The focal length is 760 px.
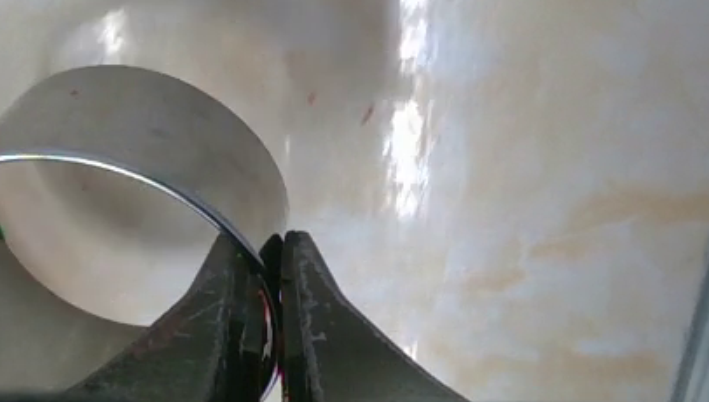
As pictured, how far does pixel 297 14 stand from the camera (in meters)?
0.158

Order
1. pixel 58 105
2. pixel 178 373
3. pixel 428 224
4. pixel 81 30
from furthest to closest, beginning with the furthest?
1. pixel 428 224
2. pixel 81 30
3. pixel 58 105
4. pixel 178 373

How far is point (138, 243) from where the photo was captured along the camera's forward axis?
0.185 meters

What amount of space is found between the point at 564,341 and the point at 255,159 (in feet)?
0.350

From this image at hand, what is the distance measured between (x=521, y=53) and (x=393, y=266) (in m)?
0.062

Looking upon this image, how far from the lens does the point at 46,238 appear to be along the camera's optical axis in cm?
18.2

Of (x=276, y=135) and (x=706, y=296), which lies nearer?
(x=276, y=135)

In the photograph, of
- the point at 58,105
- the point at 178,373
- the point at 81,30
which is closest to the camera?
the point at 178,373

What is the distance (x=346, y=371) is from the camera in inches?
3.22

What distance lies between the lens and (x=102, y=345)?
182 mm

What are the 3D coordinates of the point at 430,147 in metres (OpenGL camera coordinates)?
(0.017, 0.013, -0.176)

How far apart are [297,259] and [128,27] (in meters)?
0.070

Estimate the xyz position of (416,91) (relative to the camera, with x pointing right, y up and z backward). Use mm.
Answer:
(13, 24, -168)

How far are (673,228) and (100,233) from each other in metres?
0.140

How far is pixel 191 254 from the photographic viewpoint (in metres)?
0.186

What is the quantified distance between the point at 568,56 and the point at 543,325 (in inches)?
2.95

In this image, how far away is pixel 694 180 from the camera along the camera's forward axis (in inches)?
7.23

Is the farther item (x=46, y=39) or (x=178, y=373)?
(x=46, y=39)

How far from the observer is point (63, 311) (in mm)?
183

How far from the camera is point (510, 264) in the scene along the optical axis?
0.194m

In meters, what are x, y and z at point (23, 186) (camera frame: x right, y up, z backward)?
(-0.079, 0.003, -0.174)

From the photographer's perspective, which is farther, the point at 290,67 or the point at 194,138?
the point at 290,67

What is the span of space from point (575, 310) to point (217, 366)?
0.462 feet
